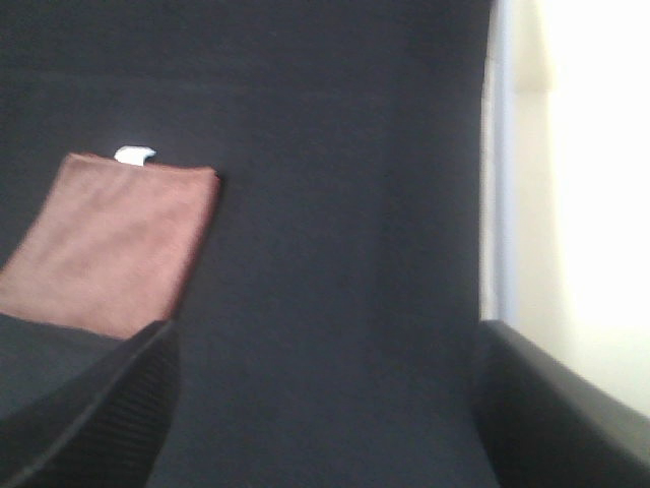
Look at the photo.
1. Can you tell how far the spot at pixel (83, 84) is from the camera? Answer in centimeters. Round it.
57
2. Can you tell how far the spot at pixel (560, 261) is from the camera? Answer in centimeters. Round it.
42
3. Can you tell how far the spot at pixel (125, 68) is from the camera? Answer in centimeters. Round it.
57
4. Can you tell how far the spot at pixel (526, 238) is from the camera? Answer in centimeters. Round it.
43
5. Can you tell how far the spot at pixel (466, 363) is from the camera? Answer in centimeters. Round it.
39
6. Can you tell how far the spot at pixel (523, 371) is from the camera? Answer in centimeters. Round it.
9
